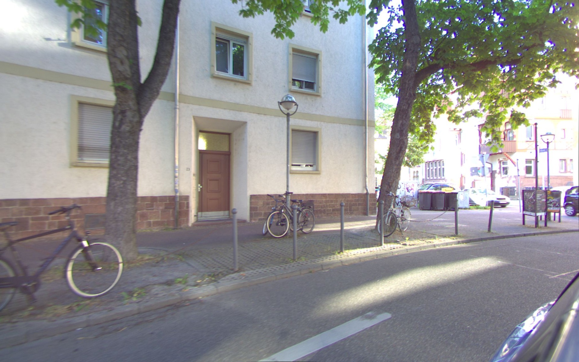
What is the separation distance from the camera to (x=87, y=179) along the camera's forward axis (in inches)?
309

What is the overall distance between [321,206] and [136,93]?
26.6ft

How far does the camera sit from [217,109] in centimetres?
1000

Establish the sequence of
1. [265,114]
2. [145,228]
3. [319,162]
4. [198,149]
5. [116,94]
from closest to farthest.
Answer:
1. [116,94]
2. [145,228]
3. [198,149]
4. [265,114]
5. [319,162]

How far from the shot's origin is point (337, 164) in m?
12.3

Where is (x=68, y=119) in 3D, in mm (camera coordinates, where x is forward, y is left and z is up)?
(7638, 5551, 1434)

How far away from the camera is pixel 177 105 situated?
919cm

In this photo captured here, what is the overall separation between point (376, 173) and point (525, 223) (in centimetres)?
554

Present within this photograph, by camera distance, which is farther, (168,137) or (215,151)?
(215,151)

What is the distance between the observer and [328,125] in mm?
12152

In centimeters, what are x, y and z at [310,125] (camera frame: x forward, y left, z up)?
(1175, -96, 196)

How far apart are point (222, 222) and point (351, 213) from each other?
5433mm

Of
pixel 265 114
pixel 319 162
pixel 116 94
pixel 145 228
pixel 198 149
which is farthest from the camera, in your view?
pixel 319 162

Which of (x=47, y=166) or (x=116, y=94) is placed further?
(x=47, y=166)

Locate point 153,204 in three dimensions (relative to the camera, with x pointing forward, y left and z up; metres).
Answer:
(8.76, 3.86, -0.77)

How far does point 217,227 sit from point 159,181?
2.16m

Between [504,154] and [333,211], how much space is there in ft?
111

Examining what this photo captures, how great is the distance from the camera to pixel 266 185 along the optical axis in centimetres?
1087

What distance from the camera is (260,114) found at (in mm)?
10779

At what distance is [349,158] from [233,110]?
5.21 m

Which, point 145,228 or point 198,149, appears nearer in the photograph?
point 145,228

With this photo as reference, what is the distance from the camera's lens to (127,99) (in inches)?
200

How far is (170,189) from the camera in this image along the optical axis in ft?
29.9
